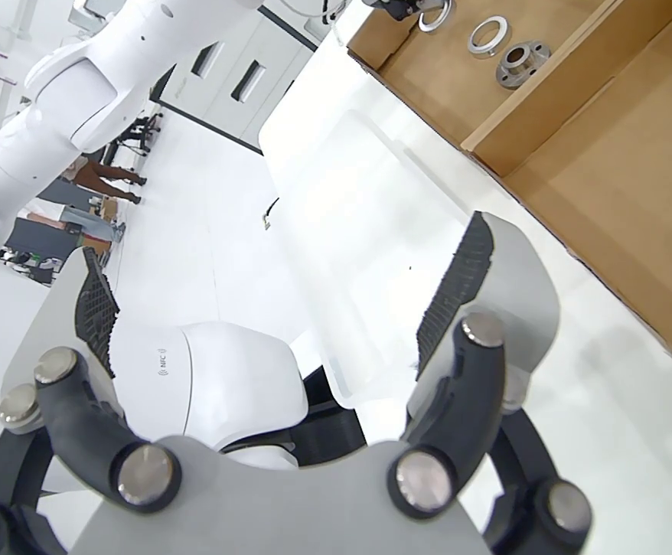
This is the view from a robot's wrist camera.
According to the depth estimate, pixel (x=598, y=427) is 305 mm from the camera.
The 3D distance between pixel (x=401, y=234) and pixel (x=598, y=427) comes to 265 mm.
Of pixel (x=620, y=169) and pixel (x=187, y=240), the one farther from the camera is pixel (x=187, y=240).
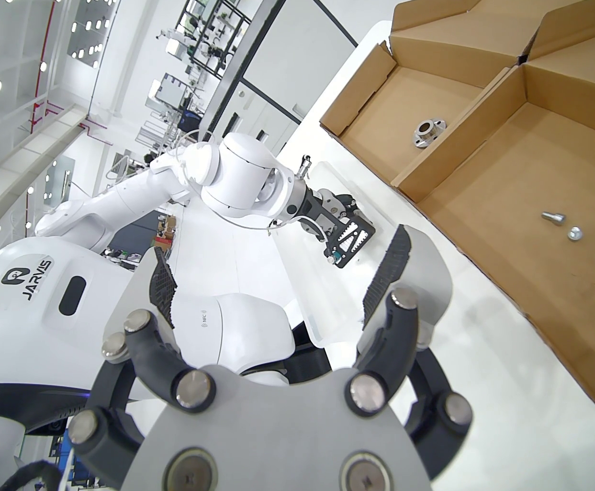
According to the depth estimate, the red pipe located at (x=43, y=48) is 3398 mm from the camera.
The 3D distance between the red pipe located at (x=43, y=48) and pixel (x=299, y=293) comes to 6884 mm.
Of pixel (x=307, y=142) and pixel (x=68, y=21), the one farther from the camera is pixel (x=68, y=21).
